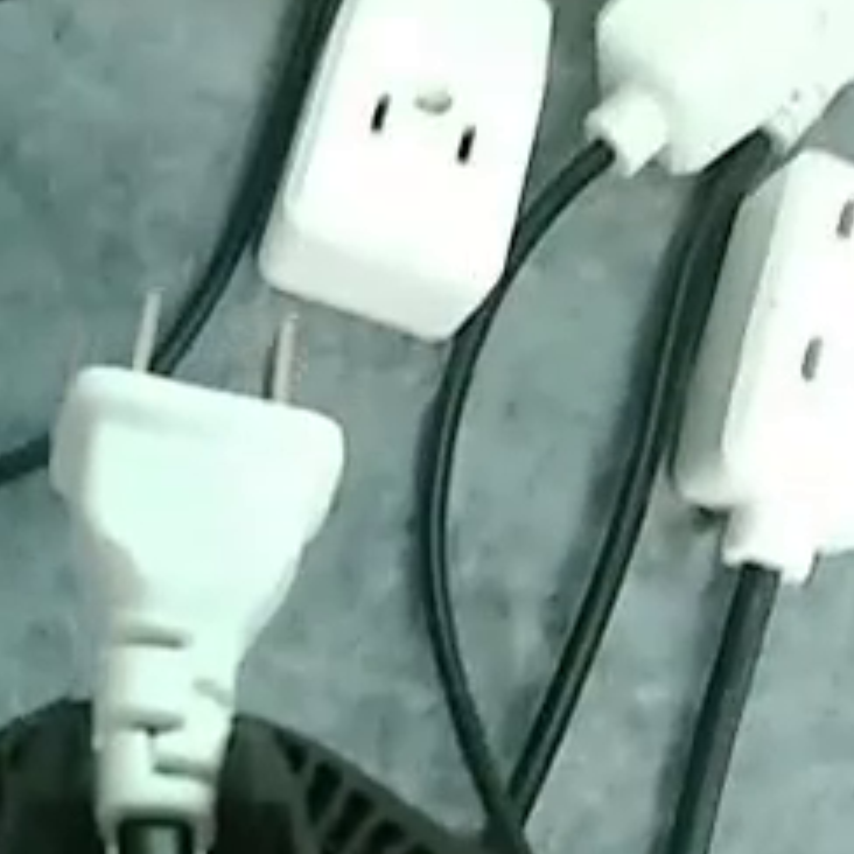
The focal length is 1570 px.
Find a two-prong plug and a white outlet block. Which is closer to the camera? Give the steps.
Two-prong plug: pixel (194, 495), depth ≈ 13.5 cm
White outlet block: pixel (407, 141), depth ≈ 20.3 cm
Comparison: 13.5 < 20.3
Closer: two-prong plug
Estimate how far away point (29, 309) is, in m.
0.21
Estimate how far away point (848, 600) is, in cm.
21.8
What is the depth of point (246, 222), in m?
0.21
